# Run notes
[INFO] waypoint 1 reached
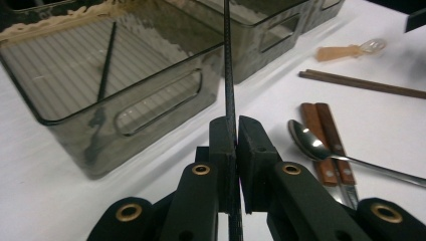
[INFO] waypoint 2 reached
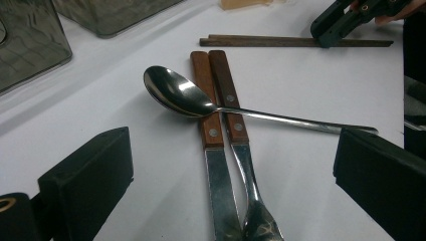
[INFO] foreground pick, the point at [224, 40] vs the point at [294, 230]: The point at [294, 230].
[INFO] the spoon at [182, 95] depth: 141 millimeters.
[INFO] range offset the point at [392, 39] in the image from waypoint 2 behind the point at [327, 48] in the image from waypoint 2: 41 millimeters.
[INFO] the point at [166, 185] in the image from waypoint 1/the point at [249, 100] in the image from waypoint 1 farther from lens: The point at [249, 100] in the image from waypoint 1.
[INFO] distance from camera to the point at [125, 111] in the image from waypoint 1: 152 millimeters.
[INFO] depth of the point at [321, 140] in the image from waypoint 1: 218 millimeters.
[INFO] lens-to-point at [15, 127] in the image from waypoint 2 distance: 136 millimeters.
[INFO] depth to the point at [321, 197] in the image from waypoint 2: 139 millimeters.
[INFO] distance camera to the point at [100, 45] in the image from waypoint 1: 294 millimeters.
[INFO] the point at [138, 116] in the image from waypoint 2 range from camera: 156 millimeters.
